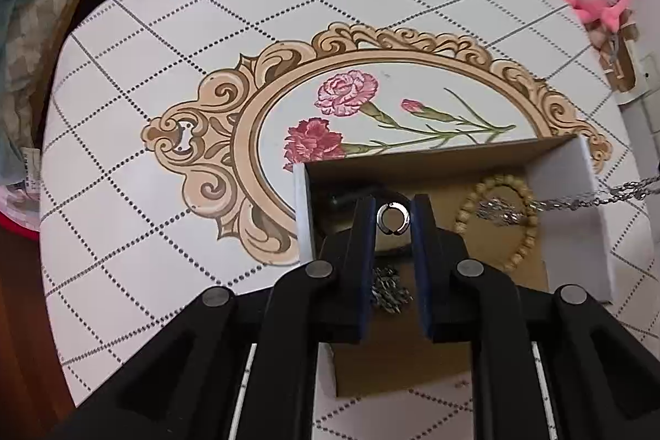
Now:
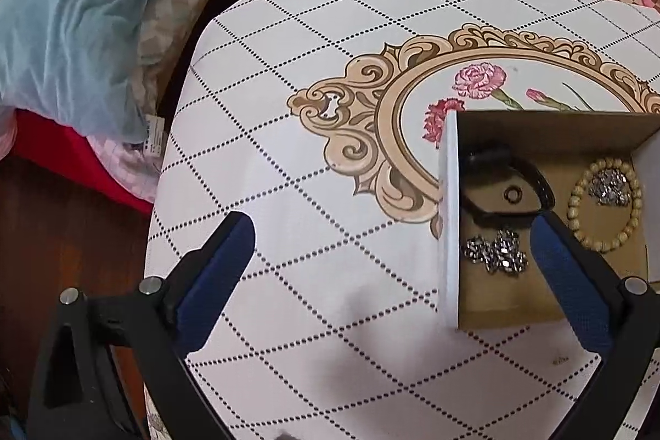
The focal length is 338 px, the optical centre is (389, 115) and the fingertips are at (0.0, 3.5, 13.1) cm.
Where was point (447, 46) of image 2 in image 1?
[310, 53]
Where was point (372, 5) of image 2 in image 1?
[229, 7]
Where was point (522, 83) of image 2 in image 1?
[396, 93]
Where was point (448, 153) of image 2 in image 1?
[297, 205]
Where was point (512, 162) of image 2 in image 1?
[383, 195]
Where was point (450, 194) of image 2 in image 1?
[303, 250]
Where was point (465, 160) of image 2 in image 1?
[326, 205]
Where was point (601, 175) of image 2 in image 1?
[489, 195]
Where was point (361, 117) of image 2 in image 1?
[217, 148]
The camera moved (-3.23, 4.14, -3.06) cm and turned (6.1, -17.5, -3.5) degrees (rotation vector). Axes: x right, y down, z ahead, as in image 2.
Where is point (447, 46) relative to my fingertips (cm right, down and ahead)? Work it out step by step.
In image 1: (310, 53)
Lens distortion: small
Corrected for the turn = (310, 53) rotated by (-6.1, 17.5, 3.5) degrees = (418, 89)
Disparity in y = 89 - 46 = 43 px
Pixels from centre = 89 - 115 = -26 px
Depth = (focal length * move down - pixels from centre * move ahead) / disparity = (338 * 4.14 - (-26) * (-3.06)) / 43 = (1399.32 - 79.56) / 43 = 1319.76 / 43 = 30.7 cm
Right of the camera: about 5.4 cm
Down from the camera: about -6.4 cm
From the fingertips = (right, down, depth) - fingertips = (5.4, -6.4, 30.7) - (0.0, 3.5, 13.1) = (5.4, -9.9, 17.6) cm
Between the fingers? no
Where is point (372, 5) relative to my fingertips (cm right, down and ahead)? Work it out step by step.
In image 1: (229, 7)
Lens distortion: too large to triangulate
Estimated depth: about 33.7 cm
Right of the camera: about -1.7 cm
Down from the camera: about -11.4 cm
From the fingertips = (right, down, depth) - fingertips = (-1.7, -11.4, 33.7) - (0.0, 3.5, 13.1) = (-1.7, -14.9, 20.6) cm
Between the fingers? no
